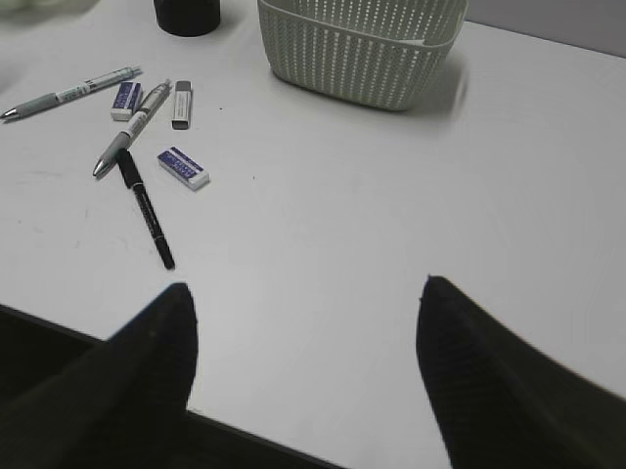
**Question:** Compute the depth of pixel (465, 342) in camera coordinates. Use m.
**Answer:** 0.092 m

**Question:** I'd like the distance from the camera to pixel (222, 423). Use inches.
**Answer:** 12.2 in

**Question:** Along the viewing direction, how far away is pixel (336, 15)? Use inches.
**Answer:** 23.0 in

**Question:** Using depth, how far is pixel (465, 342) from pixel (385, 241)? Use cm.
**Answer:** 31.6 cm

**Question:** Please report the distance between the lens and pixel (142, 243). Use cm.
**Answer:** 38.8 cm

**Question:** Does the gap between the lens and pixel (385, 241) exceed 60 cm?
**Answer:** no

